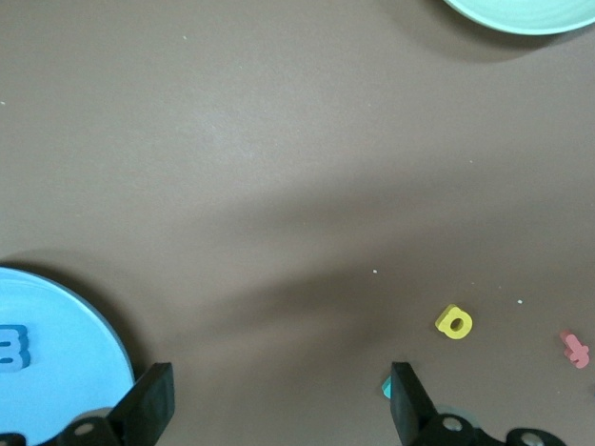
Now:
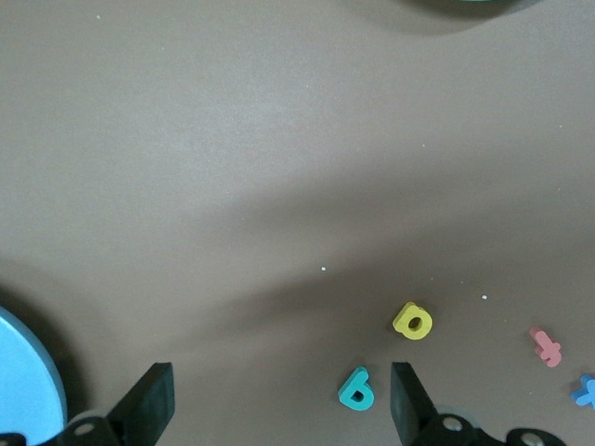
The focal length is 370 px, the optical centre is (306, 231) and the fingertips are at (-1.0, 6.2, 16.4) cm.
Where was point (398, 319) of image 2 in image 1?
[441, 319]
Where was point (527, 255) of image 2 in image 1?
[561, 264]
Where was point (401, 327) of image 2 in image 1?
[443, 327]
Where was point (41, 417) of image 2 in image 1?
[113, 388]
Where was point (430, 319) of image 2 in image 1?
[471, 320]
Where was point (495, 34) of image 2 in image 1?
[539, 63]
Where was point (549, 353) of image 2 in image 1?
[578, 355]
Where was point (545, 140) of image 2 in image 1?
[580, 159]
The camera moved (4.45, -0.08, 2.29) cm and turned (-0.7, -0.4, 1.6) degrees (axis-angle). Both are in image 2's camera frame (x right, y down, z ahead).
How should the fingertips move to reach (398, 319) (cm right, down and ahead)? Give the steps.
Same point in image 1: (441, 319)
Lens distortion: small
Corrected for the turn = (441, 319) rotated by (0.7, 0.4, -1.6) degrees = (446, 311)
Parallax in x = 446 − 398 = 48 px
Pixels from centre = 446 − 306 = 140 px
Depth = (focal length × move right − pixels from centre × move ahead) ÷ parallax = (370 × 4.45 − 140 × 2.29) ÷ 48 = (1646.5 − 320.6) ÷ 48 = 1325.9 ÷ 48 = 27.6 cm
Right of the camera = (x − centre x) × depth ÷ focal length = (398 − 306) × 27.6 ÷ 370 = 6.9 cm
Down from the camera = (y − centre y) × depth ÷ focal length = (319 − 231) × 27.6 ÷ 370 = 6.6 cm
Offset = (right, down, depth) − fingertips = (6.9, 6.6, 27.6) − (-1.0, 6.2, 16.4) = (7.9, 0.4, 11.2) cm
Would the fingertips close on that exact spot? no
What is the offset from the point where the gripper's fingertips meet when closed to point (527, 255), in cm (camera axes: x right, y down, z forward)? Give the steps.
Same point in image 1: (561, 264)
Lens distortion: small
Corrected for the turn = (561, 264) rotated by (0.7, 0.4, -1.6) degrees = (565, 252)
Parallax in x = 565 − 527 = 38 px
Pixels from centre = 565 − 306 = 259 px
Depth = (focal length × move right − pixels from centre × move ahead) ÷ parallax = (370 × 4.45 − 259 × 2.29) ÷ 38 = (1646.5 − 593.11) ÷ 38 = 1053.39 ÷ 38 = 27.7 cm
Right of the camera ≈ 16.8 cm
Down from the camera ≈ 1.9 cm
Offset = (right, down, depth) − fingertips = (16.8, 1.9, 27.7) − (-1.0, 6.2, 16.4) = (17.8, -4.3, 11.3) cm
Would the fingertips close on that exact spot? no
